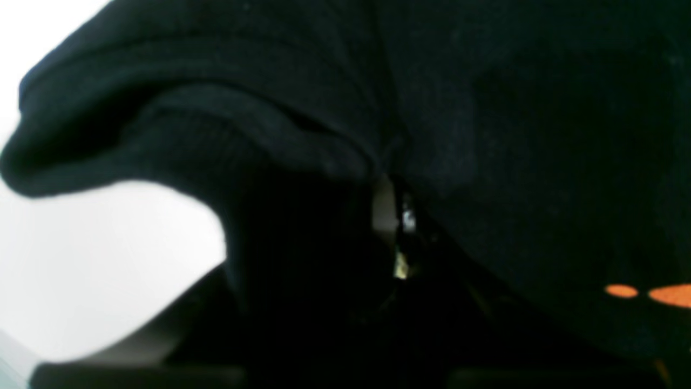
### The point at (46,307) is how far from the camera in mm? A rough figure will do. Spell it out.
Two hundred ten millimetres.

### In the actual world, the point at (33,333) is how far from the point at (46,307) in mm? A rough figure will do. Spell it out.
Fifty-eight millimetres.

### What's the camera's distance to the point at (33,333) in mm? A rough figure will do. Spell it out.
Two hundred thirty-six millimetres.

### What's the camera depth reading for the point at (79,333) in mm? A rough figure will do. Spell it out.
Two hundred eleven millimetres.

